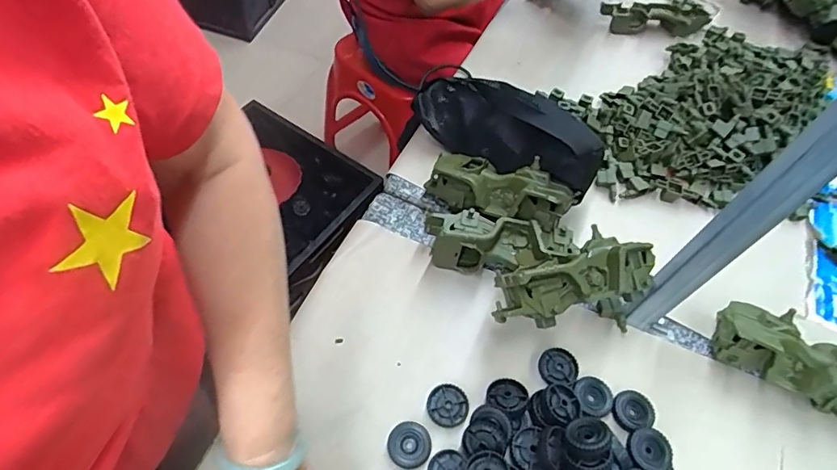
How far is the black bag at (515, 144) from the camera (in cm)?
65.7
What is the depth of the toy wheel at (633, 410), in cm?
53.8
